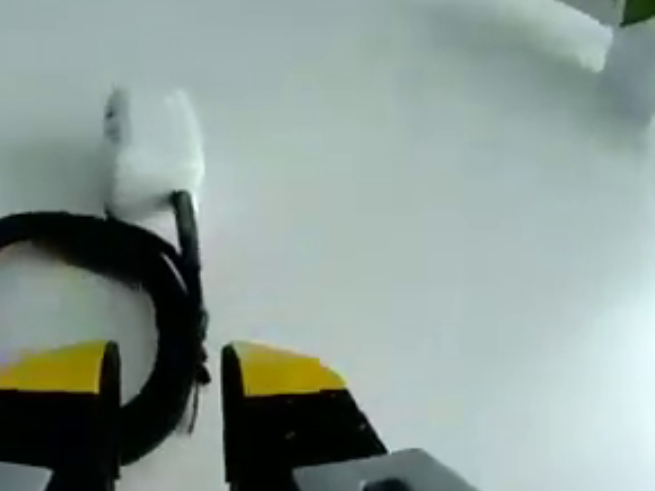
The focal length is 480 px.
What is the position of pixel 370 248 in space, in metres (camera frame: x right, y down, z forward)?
(0.021, 0.002, 0.229)

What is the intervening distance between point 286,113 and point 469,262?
0.448 feet

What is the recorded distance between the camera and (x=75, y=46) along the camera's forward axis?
253mm

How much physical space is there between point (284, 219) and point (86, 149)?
0.331 ft

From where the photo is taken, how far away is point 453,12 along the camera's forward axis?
53.4cm

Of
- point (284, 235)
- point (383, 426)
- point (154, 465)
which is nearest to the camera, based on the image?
point (154, 465)

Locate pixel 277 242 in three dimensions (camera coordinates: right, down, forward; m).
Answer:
(-0.022, -0.002, 0.209)

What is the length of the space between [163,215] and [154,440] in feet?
0.282

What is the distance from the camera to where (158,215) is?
0.168m

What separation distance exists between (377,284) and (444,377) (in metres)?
0.053

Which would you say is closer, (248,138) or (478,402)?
(478,402)

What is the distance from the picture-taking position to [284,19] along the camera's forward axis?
1.208ft

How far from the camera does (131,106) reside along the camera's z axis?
0.523 ft

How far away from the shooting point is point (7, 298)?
132 mm

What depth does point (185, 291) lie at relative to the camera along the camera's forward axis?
149mm

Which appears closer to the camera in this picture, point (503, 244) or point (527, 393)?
point (527, 393)

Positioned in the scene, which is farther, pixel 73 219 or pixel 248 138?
pixel 248 138

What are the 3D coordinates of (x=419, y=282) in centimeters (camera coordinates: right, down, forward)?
(4.5, 1.9, 22.8)

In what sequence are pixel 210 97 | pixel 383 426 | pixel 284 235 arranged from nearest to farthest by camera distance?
pixel 383 426, pixel 284 235, pixel 210 97

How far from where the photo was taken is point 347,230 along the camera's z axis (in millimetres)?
230

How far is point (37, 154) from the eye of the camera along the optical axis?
0.623 ft

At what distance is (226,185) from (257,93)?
0.297ft

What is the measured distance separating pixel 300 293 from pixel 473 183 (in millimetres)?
159
